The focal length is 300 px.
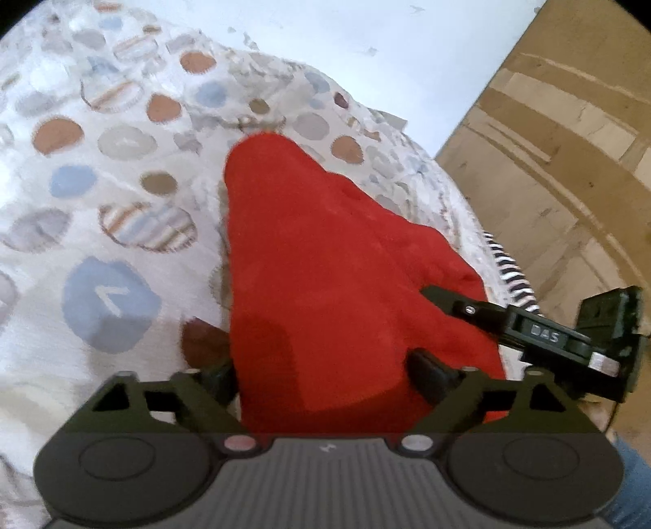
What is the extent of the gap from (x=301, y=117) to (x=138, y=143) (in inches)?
10.59

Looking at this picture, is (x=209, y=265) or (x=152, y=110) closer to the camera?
(x=209, y=265)

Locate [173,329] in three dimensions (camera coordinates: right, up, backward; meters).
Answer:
(-0.091, -0.028, -0.159)

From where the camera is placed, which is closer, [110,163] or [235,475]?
[235,475]

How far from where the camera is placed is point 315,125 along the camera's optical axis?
1.442 ft

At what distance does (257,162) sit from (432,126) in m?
1.439

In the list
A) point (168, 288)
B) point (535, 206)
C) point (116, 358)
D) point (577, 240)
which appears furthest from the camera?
point (535, 206)

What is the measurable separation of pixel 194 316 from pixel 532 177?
1.206 m

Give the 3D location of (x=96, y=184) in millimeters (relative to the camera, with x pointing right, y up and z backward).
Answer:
(-199, 83, -191)

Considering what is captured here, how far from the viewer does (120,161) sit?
221 millimetres

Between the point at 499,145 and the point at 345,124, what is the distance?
3.220 feet

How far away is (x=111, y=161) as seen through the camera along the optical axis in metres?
0.215

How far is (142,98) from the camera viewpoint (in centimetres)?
26.6

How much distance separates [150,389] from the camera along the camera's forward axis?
0.080 m

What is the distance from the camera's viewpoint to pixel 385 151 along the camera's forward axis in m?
0.537

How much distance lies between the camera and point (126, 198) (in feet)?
0.659

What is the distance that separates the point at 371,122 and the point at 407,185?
0.181m

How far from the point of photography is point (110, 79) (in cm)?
24.0

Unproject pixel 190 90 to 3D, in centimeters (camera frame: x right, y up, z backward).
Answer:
(-19.1, 26.3, -32.3)

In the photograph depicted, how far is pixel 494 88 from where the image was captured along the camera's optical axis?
43.55 inches

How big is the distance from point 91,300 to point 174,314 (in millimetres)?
55

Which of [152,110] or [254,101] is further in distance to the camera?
[254,101]

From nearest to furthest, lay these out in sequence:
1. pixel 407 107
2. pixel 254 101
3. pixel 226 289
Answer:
pixel 226 289 < pixel 254 101 < pixel 407 107
